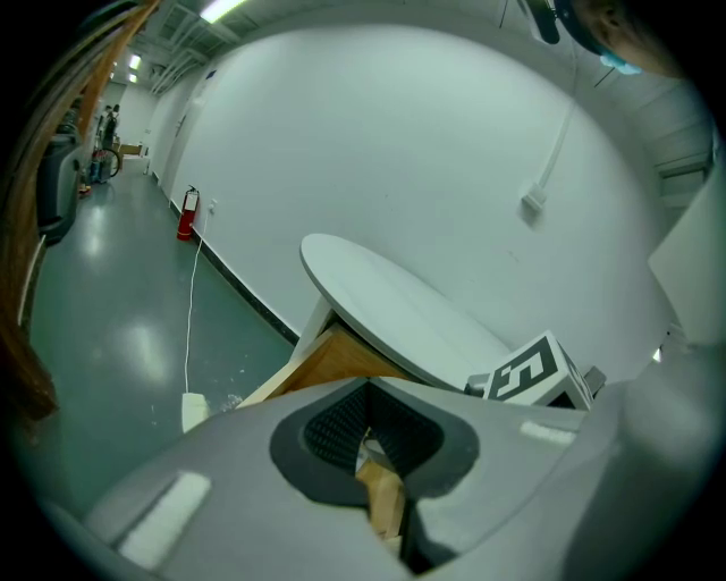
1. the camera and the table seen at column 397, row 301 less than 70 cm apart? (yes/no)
yes
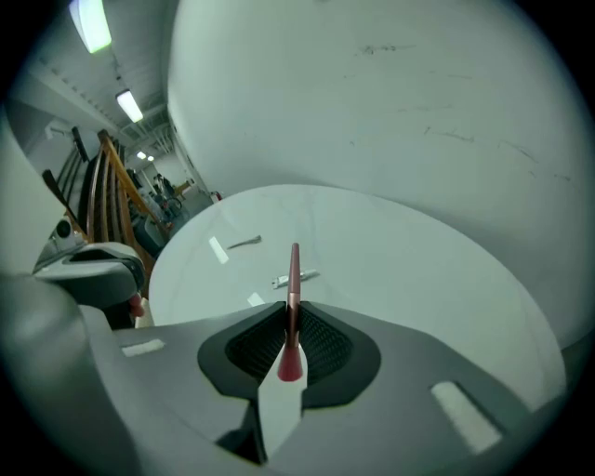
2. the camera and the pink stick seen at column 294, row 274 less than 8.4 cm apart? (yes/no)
no
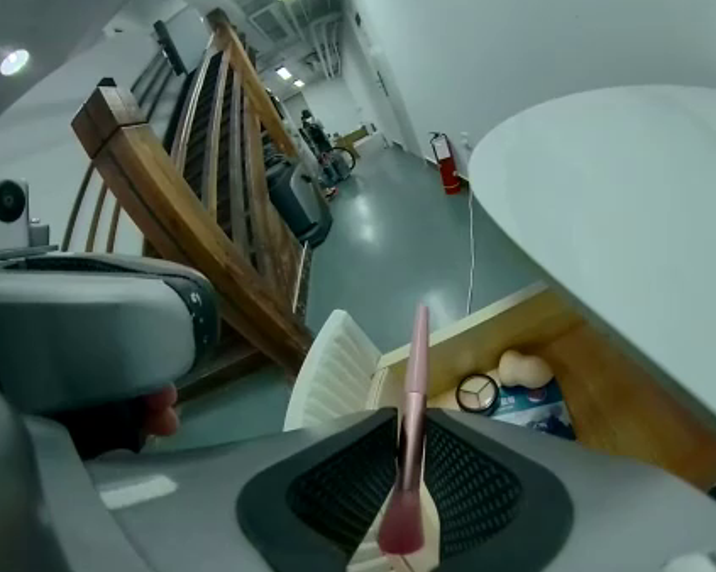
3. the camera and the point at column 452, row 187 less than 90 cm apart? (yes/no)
no
